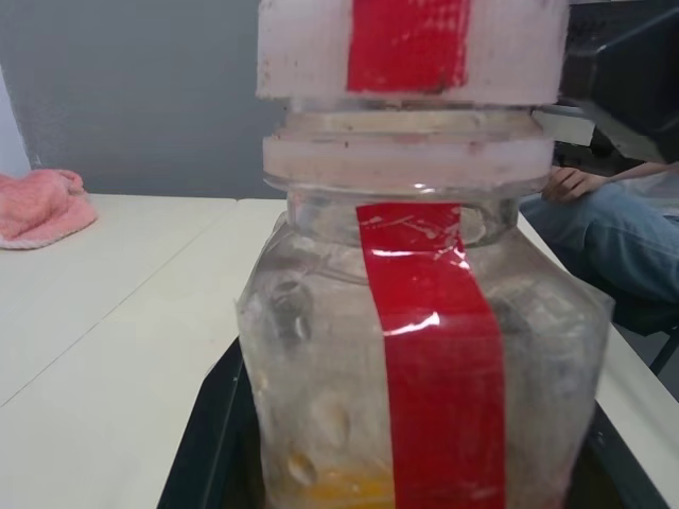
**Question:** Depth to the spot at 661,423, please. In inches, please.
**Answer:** 9.6 in

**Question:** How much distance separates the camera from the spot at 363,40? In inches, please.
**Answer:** 2.4 in

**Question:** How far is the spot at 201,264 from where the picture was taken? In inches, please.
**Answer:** 16.8 in

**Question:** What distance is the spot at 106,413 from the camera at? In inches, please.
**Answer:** 9.6 in

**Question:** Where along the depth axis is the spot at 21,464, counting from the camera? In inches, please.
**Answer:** 8.3 in

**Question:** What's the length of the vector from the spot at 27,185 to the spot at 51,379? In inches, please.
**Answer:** 14.5 in

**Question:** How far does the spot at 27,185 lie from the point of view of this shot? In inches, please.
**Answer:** 20.5 in

